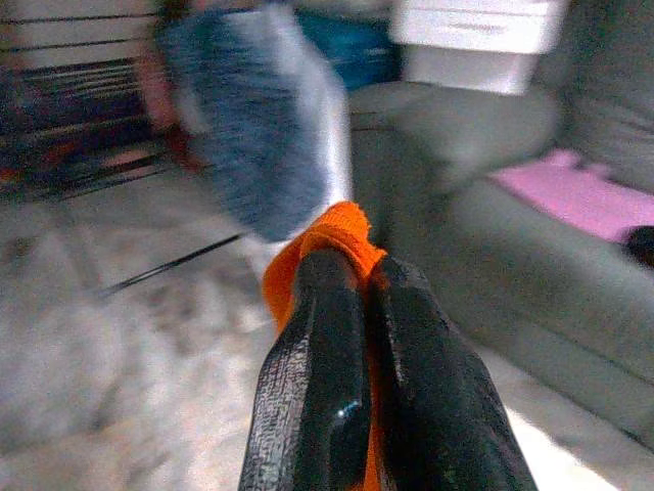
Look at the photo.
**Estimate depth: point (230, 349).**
104.7 cm.

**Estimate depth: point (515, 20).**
100.5 cm.

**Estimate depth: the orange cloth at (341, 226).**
9.4 cm.

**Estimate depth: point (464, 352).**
6.5 cm.

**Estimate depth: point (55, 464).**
82.7 cm.

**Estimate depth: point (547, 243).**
83.5 cm.

